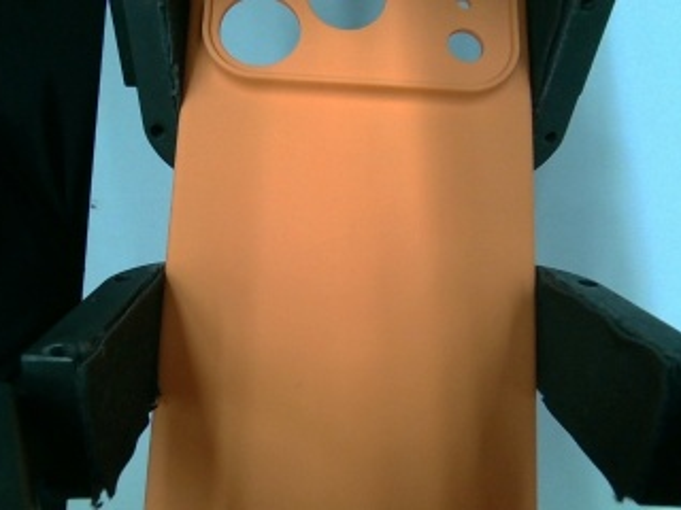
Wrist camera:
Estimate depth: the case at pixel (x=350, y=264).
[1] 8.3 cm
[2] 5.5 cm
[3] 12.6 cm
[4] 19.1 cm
1
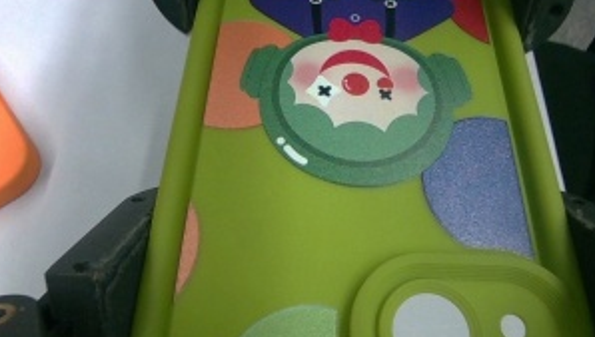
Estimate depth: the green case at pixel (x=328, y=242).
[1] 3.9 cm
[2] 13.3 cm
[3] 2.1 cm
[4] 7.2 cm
4
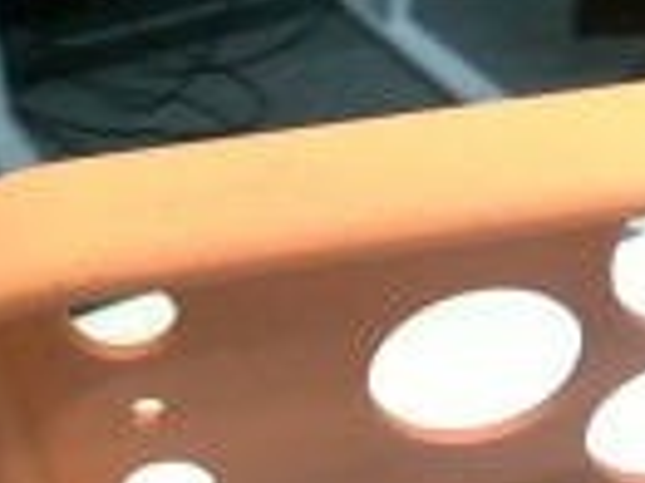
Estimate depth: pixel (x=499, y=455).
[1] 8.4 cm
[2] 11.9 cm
1
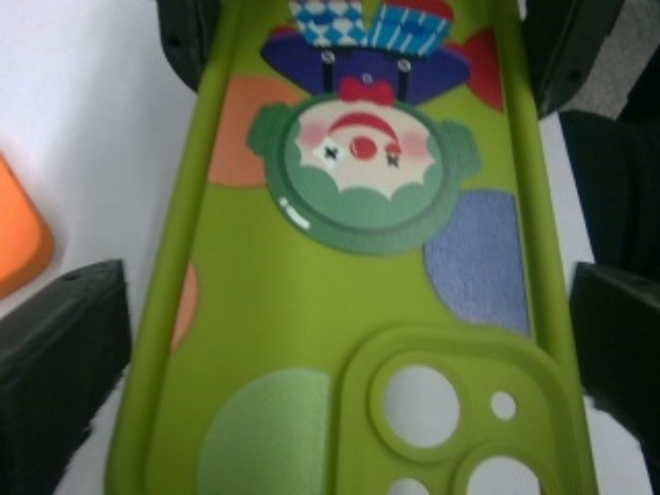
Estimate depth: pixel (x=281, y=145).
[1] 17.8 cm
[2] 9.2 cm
2
